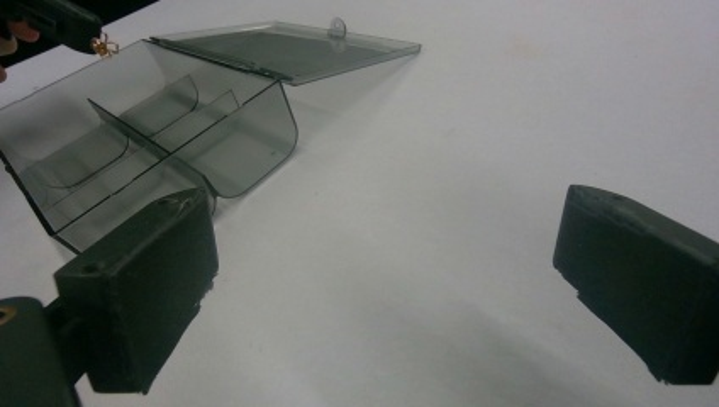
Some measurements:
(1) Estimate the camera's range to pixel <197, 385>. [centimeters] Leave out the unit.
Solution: 13.4
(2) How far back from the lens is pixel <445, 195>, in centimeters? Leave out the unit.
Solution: 17.4
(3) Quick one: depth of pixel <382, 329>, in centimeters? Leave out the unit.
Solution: 13.5
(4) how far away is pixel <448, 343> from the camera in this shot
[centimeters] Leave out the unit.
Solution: 12.7
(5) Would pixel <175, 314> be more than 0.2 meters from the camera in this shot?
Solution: no
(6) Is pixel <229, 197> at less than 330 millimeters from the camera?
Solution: yes
